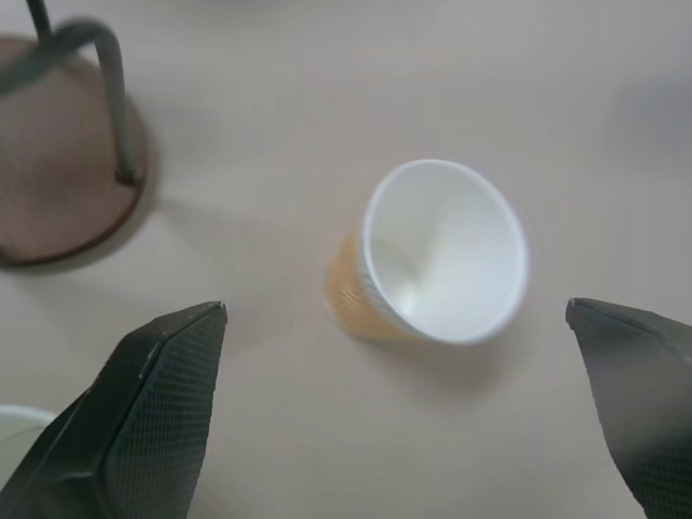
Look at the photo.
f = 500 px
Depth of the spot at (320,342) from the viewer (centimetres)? Looks like 26.4 cm.
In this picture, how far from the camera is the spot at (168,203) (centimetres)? It's 25.1 cm away.
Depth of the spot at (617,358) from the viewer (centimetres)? Approximately 8.4 cm.
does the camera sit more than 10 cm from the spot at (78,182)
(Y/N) Y
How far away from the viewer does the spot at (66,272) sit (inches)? I'd say 8.9 in.
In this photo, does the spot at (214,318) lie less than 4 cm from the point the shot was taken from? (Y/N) N
